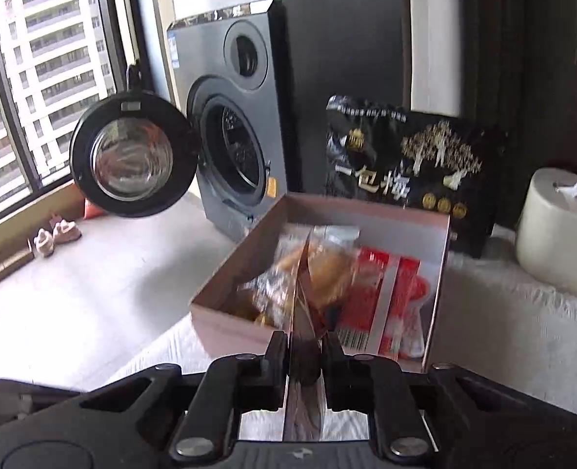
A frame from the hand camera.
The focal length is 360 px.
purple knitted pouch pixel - Not in the image
